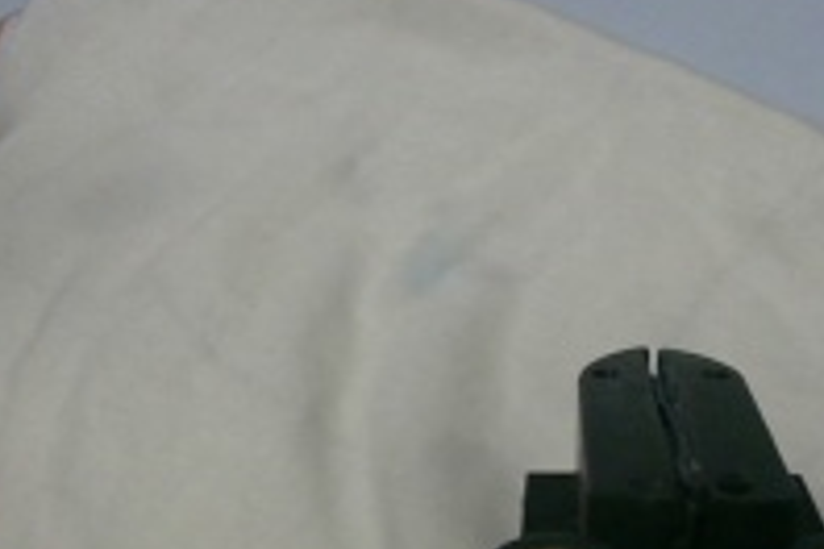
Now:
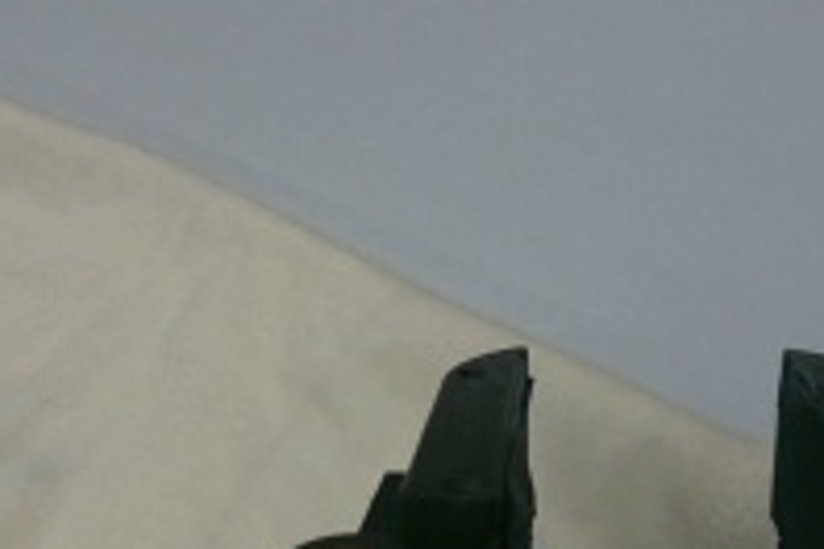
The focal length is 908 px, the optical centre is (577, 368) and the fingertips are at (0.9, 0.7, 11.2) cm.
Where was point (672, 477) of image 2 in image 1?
out of view
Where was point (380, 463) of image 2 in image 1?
out of view
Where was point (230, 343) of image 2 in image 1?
[669, 183]
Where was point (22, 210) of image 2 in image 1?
[449, 58]
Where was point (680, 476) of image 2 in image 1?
out of view
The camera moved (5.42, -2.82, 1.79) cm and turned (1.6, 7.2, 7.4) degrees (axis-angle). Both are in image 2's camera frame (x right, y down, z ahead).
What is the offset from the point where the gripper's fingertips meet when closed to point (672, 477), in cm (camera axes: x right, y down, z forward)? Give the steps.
Match in image 1: out of view, so can't triangulate
Depth by eye ~ 13.2 cm
Right of the camera = (x - centre x) * depth / focal length = (672 - 577) * 13.2 / 908 = 1.4 cm
Down from the camera = (y - centre y) * depth / focal length = (477 - 368) * 13.2 / 908 = 1.6 cm
From the fingertips = (right, down, depth) - fingertips = (1.4, 1.6, 13.2) - (0.9, 0.7, 11.2) = (0.5, 0.9, 2.0) cm
Would the fingertips close on that exact spot? no
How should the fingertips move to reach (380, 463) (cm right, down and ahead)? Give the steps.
Match in image 1: out of view, so can't triangulate
Depth by eye ~ 14.5 cm
Right of the camera = (x - centre x) * depth / focal length = (380 - 577) * 14.5 / 908 = -3.1 cm
Down from the camera = (y - centre y) * depth / focal length = (463 - 368) * 14.5 / 908 = 1.5 cm
From the fingertips = (right, down, depth) - fingertips = (-3.1, 1.5, 14.5) - (0.9, 0.7, 11.2) = (-4.0, 0.8, 3.3) cm
Would the fingertips close on that exact spot? no
